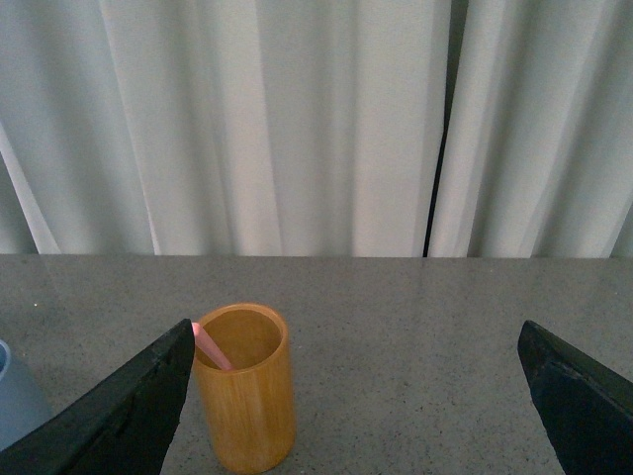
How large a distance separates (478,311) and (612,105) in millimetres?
348

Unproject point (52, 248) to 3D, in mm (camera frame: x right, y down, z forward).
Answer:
(-447, 11, 661)

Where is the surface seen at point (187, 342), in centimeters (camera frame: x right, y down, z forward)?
(-3.2, 2.5, 9.7)

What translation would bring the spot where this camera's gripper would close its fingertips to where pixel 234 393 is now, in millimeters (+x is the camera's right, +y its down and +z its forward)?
(-67, 86, 181)

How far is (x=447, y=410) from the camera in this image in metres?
0.393

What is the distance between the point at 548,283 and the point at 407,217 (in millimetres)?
231

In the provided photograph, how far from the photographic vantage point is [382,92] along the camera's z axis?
51.3 centimetres

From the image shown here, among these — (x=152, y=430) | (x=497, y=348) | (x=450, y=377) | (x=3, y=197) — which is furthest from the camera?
(x=3, y=197)

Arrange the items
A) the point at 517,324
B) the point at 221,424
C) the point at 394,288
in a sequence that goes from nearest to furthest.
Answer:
the point at 221,424 < the point at 517,324 < the point at 394,288

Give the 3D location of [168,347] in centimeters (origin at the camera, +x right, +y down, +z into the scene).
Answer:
(-3.3, 2.3, 8.7)

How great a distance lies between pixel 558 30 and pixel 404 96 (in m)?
0.205

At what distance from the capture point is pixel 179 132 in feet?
1.825

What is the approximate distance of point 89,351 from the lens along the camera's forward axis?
468 mm

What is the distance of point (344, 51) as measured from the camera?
516 millimetres

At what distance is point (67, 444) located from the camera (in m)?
0.062

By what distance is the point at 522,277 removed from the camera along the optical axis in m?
0.599

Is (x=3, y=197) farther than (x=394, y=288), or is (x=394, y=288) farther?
(x=3, y=197)

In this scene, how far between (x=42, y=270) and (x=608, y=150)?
888 mm

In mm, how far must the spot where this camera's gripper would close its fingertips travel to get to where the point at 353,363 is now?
368

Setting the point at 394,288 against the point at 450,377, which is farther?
the point at 394,288

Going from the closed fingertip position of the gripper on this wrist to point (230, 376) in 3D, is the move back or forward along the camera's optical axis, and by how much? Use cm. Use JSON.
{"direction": "forward", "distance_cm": 17.3}

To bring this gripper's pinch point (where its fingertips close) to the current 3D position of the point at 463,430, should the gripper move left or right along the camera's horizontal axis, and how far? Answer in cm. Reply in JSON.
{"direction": "right", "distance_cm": 13.2}

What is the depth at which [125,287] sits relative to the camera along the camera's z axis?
1.910 feet

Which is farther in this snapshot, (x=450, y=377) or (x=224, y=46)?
(x=224, y=46)

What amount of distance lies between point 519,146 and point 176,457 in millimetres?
581

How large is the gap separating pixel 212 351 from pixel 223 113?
0.395 metres

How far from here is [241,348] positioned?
35.8cm
